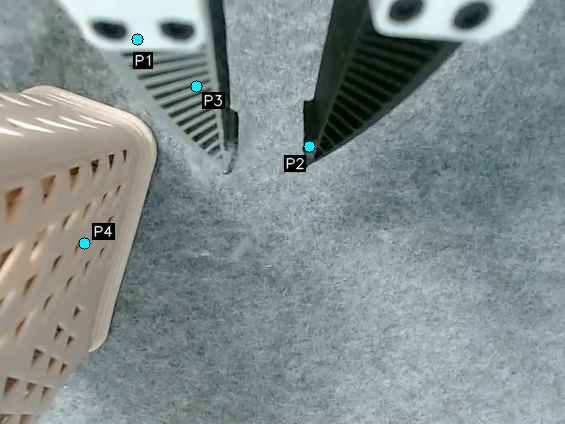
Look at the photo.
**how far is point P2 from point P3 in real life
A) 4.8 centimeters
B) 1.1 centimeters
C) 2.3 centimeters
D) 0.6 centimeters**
A

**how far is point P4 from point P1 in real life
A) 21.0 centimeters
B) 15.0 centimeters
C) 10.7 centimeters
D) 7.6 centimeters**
C

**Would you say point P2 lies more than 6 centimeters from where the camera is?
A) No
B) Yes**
B

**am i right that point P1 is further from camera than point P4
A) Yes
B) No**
B

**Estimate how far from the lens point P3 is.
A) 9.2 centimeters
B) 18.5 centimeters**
A

